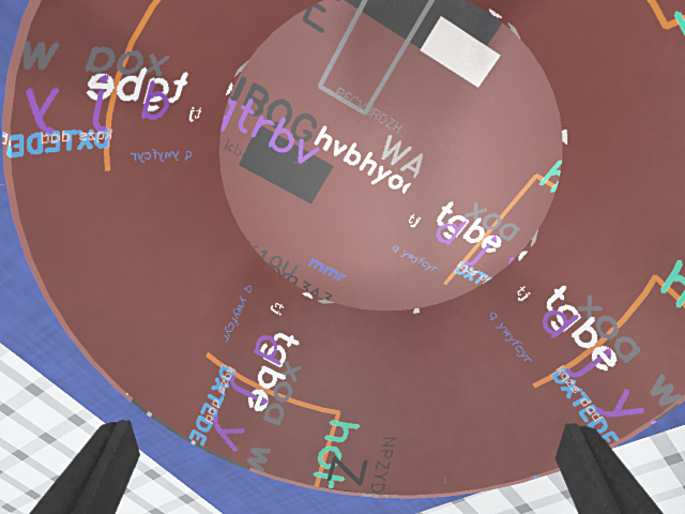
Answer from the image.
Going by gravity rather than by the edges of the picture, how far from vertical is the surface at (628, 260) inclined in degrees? 30 degrees.
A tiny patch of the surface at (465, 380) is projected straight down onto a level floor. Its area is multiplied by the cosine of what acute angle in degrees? 60 degrees.
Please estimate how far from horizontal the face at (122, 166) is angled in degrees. 60 degrees.
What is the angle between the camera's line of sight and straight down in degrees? 32 degrees.
